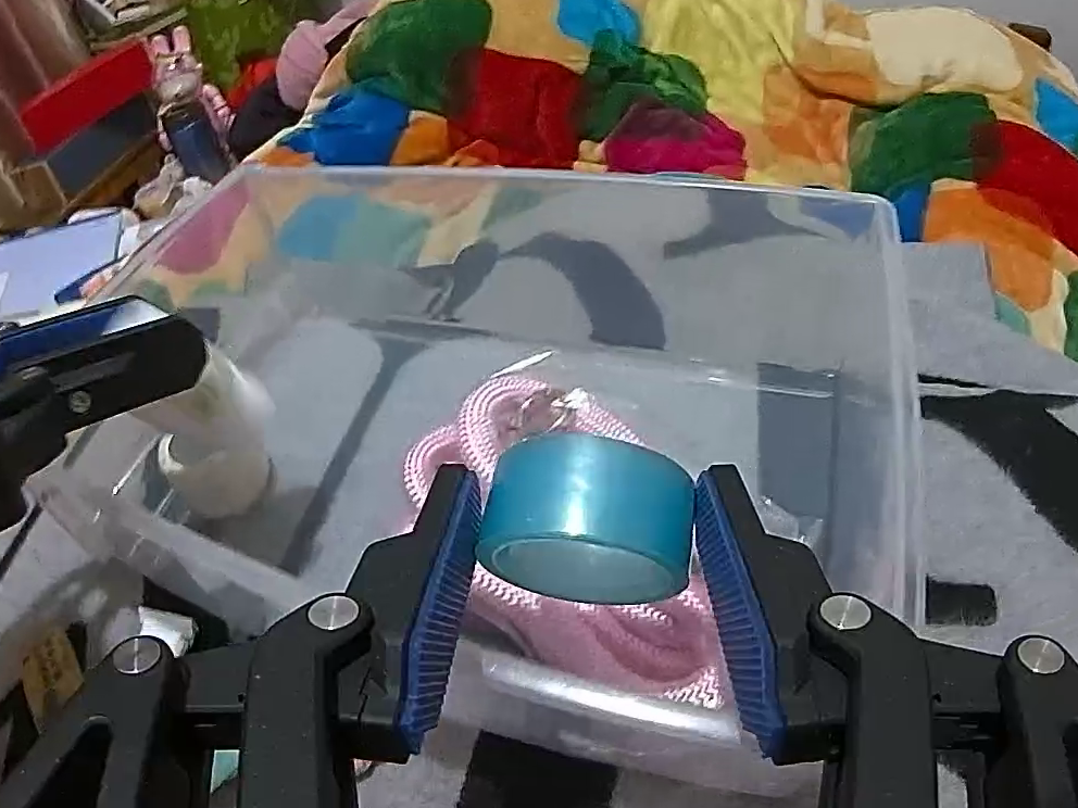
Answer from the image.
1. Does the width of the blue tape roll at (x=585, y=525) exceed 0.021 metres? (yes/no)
Yes.
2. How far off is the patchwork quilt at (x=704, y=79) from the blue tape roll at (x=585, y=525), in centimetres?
About 66.6 centimetres.
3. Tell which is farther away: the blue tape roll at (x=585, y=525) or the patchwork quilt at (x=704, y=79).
The patchwork quilt.
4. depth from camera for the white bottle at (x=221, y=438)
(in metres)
About 0.193 metres.
